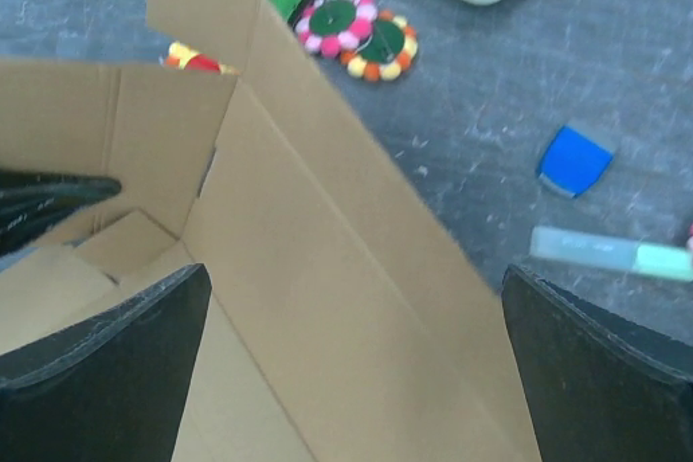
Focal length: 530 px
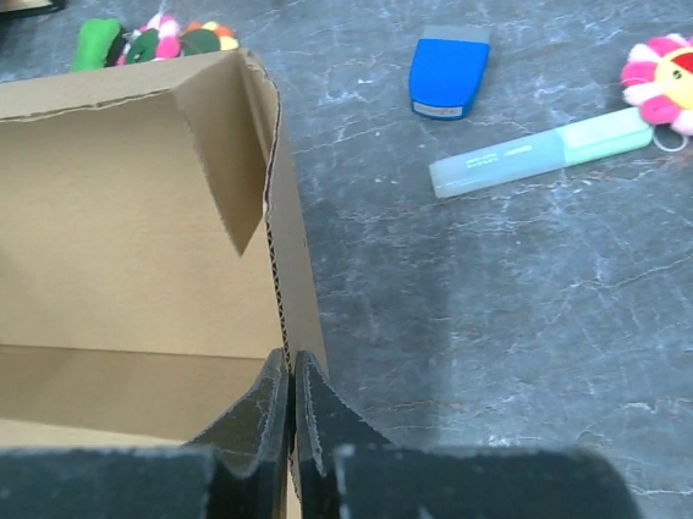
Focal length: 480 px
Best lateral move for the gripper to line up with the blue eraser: right.
